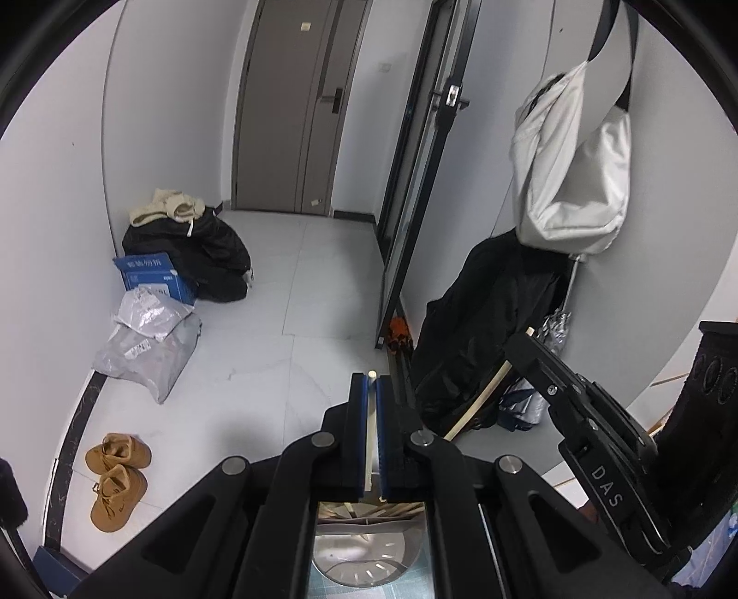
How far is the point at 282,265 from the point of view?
5.262 feet

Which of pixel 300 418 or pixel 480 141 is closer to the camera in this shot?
pixel 480 141

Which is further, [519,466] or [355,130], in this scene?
[355,130]

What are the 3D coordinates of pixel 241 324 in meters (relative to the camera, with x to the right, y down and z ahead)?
(-0.557, 0.043, 1.170)

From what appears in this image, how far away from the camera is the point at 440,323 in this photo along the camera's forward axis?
2.135ft

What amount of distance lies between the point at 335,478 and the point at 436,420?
553 mm

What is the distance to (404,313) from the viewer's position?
1341 millimetres

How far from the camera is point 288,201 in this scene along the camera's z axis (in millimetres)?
2218

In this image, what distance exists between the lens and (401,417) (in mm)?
89

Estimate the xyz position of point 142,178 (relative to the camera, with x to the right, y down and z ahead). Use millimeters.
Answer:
(-1026, -622, 870)

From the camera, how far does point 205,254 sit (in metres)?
1.021

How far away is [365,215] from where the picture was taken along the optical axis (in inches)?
92.41

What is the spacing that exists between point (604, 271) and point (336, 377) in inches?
36.79

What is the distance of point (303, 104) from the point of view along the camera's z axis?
66.76 inches

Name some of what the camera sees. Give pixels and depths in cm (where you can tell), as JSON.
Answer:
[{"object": "blue box", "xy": [152, 277], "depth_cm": 90.8}, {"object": "white bag", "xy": [572, 180], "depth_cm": 32.1}, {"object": "checked cloth", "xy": [369, 592]}, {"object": "metal utensil holder", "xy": [365, 553], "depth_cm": 27.2}, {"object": "pale wooden chopstick", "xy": [369, 429]}, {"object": "grey door", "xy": [295, 115], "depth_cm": 174.8}]

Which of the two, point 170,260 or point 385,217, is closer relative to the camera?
point 170,260

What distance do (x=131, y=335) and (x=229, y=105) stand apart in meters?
1.850

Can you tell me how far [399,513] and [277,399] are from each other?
793 millimetres
